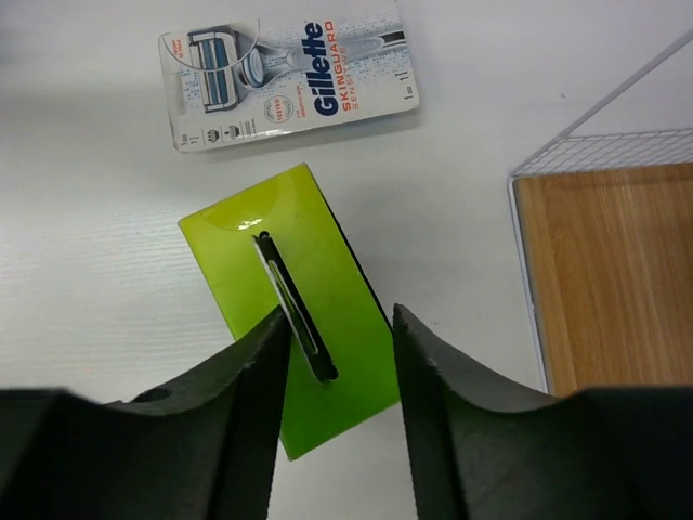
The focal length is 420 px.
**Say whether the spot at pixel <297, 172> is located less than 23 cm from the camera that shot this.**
Yes

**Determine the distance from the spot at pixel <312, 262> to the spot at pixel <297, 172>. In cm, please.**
3.5 cm

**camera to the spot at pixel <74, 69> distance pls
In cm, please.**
35.6 cm

